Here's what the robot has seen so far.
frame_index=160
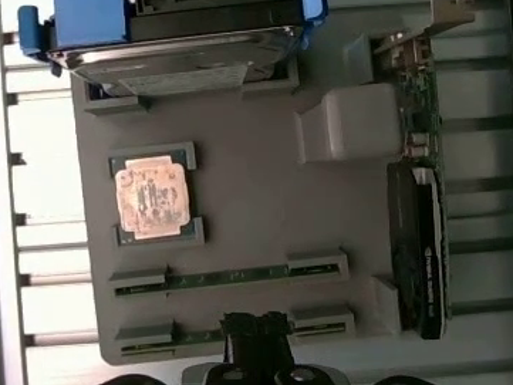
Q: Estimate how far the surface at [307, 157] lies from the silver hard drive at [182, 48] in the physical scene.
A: 15.4 cm.
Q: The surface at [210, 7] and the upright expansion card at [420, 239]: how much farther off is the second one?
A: 8.7 cm.
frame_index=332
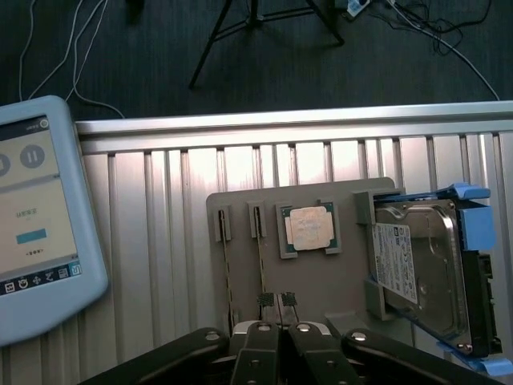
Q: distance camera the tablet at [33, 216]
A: 30.9 cm.
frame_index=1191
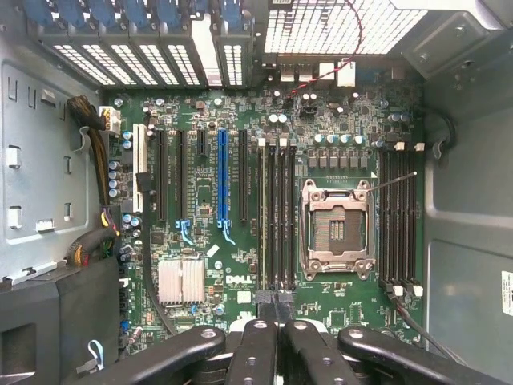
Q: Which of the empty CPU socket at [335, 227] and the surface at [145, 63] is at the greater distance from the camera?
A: The empty CPU socket at [335, 227].
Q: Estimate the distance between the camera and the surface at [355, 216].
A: 32.1 cm.
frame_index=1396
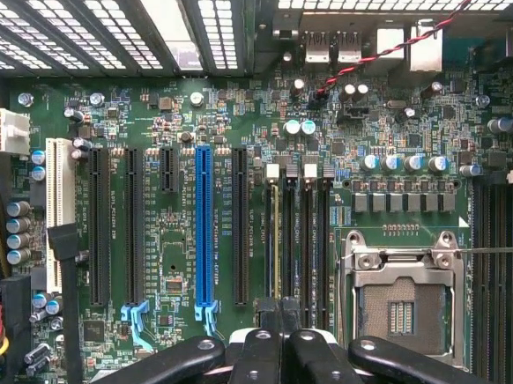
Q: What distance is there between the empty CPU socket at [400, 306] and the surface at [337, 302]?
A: 3.7 cm.
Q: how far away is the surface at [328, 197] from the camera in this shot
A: 20.3 cm.
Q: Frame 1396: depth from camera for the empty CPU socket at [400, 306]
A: 20.4 cm.
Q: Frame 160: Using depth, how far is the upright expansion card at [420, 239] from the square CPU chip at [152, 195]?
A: 15.6 cm.
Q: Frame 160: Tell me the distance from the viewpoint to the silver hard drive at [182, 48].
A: 21.0 cm.
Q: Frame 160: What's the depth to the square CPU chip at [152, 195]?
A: 34.1 cm.
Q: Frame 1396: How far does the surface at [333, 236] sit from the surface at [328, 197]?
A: 2.4 cm.
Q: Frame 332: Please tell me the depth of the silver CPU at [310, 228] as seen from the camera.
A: 32.6 cm.
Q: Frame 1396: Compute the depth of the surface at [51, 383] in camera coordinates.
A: 20.5 cm.
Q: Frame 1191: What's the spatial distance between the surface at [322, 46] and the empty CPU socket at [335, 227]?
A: 17.1 cm.
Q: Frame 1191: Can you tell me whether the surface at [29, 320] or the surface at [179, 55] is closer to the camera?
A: The surface at [29, 320].
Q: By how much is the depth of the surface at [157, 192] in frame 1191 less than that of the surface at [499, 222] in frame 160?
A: 6.8 cm.
